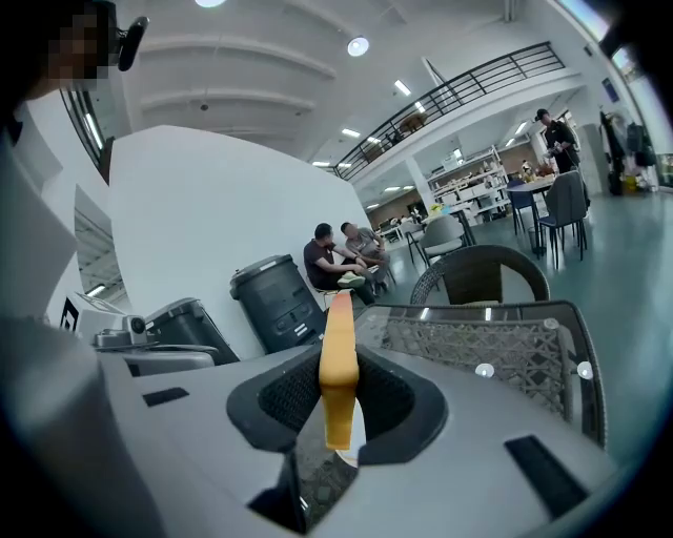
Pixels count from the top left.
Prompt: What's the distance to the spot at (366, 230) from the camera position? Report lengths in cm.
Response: 236.1 centimeters

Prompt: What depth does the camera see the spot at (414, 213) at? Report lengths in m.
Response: 7.420 meters

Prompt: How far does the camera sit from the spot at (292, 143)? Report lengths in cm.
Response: 539.5 centimeters

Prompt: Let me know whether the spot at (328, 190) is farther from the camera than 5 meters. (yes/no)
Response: No

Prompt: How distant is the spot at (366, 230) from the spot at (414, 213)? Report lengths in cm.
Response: 650.1 centimeters

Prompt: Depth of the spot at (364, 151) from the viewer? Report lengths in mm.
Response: 4482 millimeters

